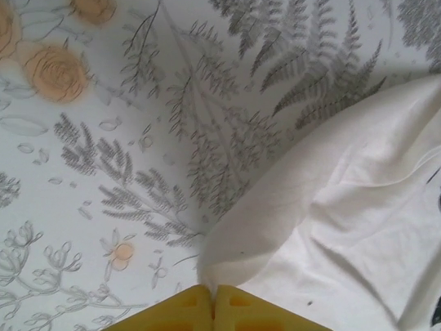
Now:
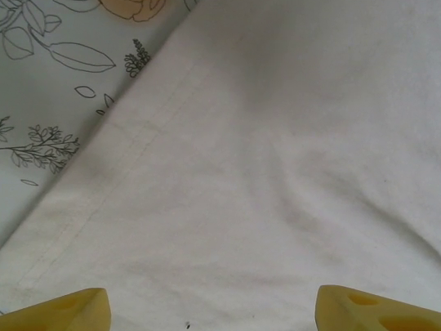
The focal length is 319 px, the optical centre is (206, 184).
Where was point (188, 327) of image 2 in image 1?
out of view
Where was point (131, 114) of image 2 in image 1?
[59, 163]
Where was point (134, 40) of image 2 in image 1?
[60, 114]
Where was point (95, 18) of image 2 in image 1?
[33, 101]
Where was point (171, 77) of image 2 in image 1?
[87, 137]
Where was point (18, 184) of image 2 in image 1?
out of view
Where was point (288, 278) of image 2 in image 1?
hidden
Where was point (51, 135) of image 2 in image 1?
out of view
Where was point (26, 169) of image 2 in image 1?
out of view
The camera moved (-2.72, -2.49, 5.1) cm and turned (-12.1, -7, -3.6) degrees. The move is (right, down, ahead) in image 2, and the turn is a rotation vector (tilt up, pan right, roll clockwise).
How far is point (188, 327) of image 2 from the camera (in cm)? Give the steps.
In image 1: out of view, so can't triangulate
Depth by eye: about 17.5 cm
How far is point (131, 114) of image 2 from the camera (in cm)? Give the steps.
In image 1: (59, 163)
Lens distortion: small
Corrected for the turn = (59, 163) rotated by (12.1, 7, 3.6) degrees = (103, 88)
Disparity in x = 103 - 131 = -28 px
Pixels from centre = 103 - 206 = -103 px
Depth = (focal length * move right - pixels from centre * move ahead) / disparity = (319 * (-2.72) - (-103) * 5.1) / (-28) = (-867.68 - (-525.3)) / (-28) = -342.38 / (-28) = 12.2 cm
